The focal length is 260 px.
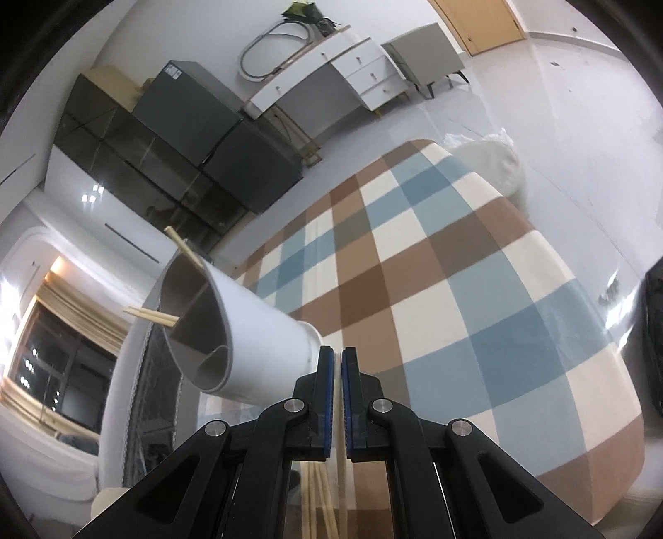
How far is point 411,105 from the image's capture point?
1.389 metres

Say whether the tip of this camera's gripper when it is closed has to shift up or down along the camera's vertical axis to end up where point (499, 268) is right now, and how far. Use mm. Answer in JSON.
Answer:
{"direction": "up", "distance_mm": 54}

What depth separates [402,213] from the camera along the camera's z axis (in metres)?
0.319

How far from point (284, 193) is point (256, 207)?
0.246 metres

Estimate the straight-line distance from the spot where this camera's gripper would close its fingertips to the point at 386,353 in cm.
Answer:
11.5

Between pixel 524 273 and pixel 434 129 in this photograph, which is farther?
pixel 434 129

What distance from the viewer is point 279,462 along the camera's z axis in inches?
2.07

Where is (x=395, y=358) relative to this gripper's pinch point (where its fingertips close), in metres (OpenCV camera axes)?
(0.051, 0.027, 0.095)

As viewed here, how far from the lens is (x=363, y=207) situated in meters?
0.384

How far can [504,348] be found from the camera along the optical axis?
164 millimetres

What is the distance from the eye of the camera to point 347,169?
136.6 cm

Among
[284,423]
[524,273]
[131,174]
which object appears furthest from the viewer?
[131,174]

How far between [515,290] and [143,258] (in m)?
2.947

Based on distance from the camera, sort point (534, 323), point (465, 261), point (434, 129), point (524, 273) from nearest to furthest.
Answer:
point (534, 323) → point (524, 273) → point (465, 261) → point (434, 129)

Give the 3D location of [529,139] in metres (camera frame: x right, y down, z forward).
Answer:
(0.710, -0.554, 0.624)

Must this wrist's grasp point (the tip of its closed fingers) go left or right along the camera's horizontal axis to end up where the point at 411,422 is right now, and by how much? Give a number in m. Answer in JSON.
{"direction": "right", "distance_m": 0.021}

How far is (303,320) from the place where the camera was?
33.6 cm

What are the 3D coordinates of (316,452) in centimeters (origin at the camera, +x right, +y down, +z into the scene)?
(-0.6, 4.9, 6.5)

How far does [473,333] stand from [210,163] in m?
1.929

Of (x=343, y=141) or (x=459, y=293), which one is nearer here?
(x=459, y=293)

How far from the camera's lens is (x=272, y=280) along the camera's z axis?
1.468 ft

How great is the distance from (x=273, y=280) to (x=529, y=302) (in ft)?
1.280

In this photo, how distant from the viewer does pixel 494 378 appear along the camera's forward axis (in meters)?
0.158

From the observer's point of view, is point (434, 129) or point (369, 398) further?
point (434, 129)

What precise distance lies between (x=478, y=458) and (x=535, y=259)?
0.649 ft

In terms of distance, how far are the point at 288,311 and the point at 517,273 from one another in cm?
29.8

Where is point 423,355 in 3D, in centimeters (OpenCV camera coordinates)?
(7.4, 5.8, 20.8)
